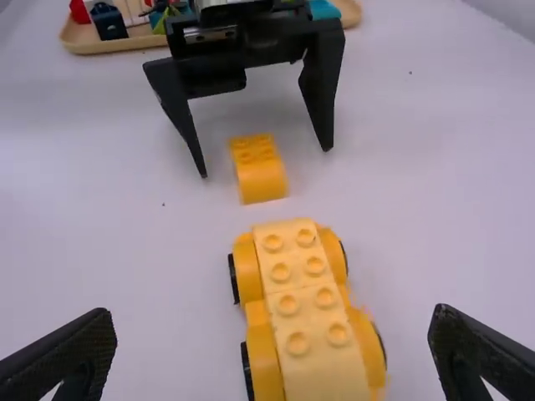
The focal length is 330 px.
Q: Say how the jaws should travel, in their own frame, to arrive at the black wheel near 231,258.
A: It's 2.0 cm to the left, 2.7 cm down and 7.0 cm forward in the gripper's frame.
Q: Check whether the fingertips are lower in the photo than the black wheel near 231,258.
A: Yes.
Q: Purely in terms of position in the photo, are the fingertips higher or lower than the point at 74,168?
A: In the photo, the fingertips appear lower than the point at 74,168.
